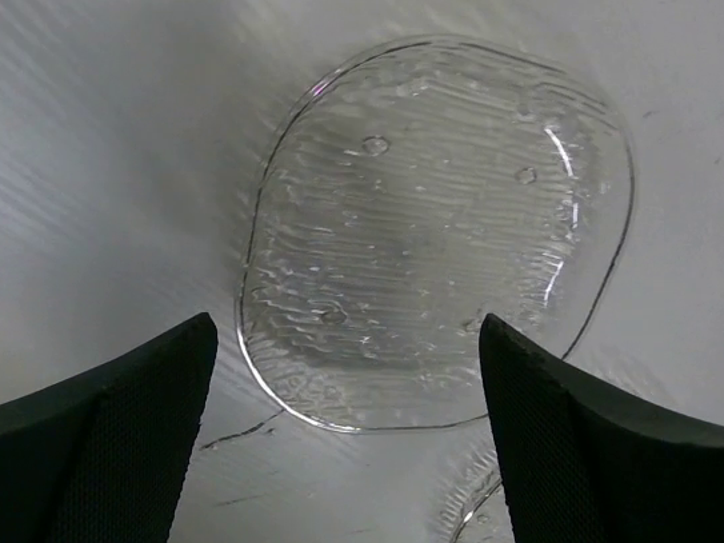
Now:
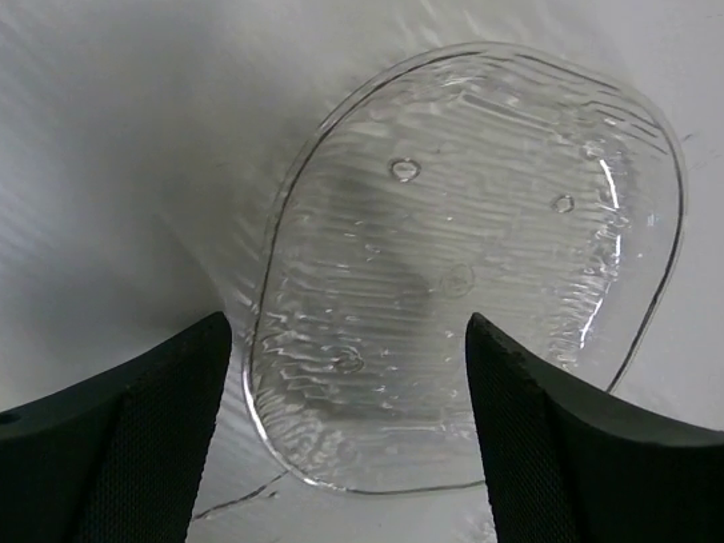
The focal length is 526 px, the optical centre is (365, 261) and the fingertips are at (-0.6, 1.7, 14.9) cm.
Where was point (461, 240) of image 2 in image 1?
[432, 208]
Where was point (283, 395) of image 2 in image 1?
[273, 340]
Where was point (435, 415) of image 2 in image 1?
[414, 365]
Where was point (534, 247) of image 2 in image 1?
[500, 215]
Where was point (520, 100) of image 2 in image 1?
[480, 83]
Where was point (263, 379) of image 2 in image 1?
[254, 325]
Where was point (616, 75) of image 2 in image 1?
[567, 59]
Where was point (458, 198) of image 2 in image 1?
[427, 170]
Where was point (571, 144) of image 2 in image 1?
[532, 122]
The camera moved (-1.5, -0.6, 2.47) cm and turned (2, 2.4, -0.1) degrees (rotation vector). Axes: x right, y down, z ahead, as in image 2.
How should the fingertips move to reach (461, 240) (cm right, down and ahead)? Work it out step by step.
Match in image 1: (432, 208)
Lens distortion: small
Without the rotation = (432, 208) rotated by (-2, -2.4, 0.1) degrees = (410, 227)
Disparity in x = 410 - 461 = -51 px
Pixels from centre = 410 - 365 = 45 px
Depth = (focal length · move right - pixels from centre · move ahead) / disparity = (526 · (-1.5) - 45 · 2.47) / (-51) = (-789 - 111.15) / (-51) = -900.15 / (-51) = 17.6 cm
Right of the camera = (x - centre x) · depth / focal length = (461 - 365) · 17.6 / 526 = 3.2 cm
Down from the camera = (y - centre y) · depth / focal length = (240 - 261) · 17.6 / 526 = -0.7 cm
From the fingertips = (right, down, depth) - fingertips = (3.2, -0.7, 17.6) - (-0.6, 1.7, 14.9) = (3.8, -2.4, 2.7) cm
Between the fingers? no
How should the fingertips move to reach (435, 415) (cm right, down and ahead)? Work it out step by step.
Match in image 1: (414, 365)
Lens distortion: small
Without the rotation = (414, 365) rotated by (-2, -2.4, 0.1) degrees = (392, 384)
Disparity in x = 392 - 435 = -43 px
Pixels from centre = 392 - 365 = 27 px
Depth = (focal length · move right - pixels from centre · move ahead) / disparity = (526 · (-1.5) - 27 · 2.47) / (-43) = (-789 - 66.69) / (-43) = -855.69 / (-43) = 19.9 cm
Right of the camera = (x - centre x) · depth / focal length = (435 - 365) · 19.9 / 526 = 2.6 cm
Down from the camera = (y - centre y) · depth / focal length = (415 - 261) · 19.9 / 526 = 5.8 cm
From the fingertips = (right, down, depth) - fingertips = (2.6, 5.8, 19.9) - (-0.6, 1.7, 14.9) = (3.2, 4.1, 5.0) cm
Between the fingers? no
